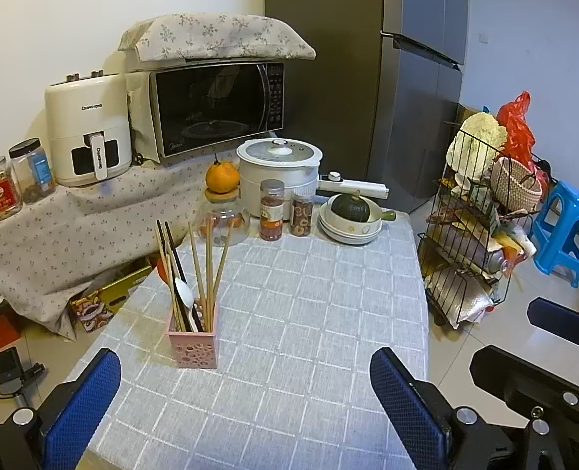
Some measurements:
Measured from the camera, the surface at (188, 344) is 42.7 centimetres away.
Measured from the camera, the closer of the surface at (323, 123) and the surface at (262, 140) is the surface at (262, 140).
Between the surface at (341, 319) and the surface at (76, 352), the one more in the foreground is the surface at (341, 319).
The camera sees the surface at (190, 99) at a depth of 74.3 centimetres.
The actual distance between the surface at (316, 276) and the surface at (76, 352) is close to 72.4 centimetres.
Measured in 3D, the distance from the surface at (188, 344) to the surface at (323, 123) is 97.0 centimetres.
